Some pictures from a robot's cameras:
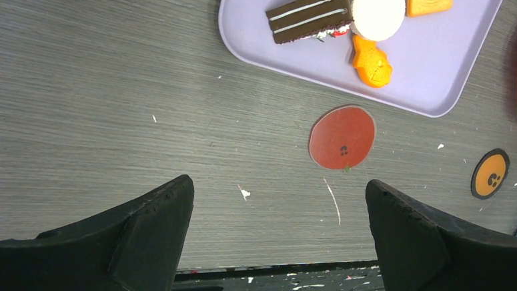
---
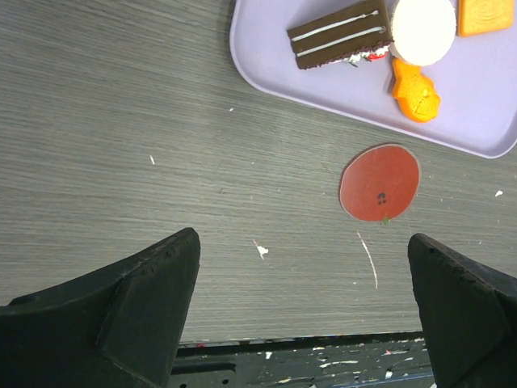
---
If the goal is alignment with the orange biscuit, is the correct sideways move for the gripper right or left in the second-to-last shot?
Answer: Right.
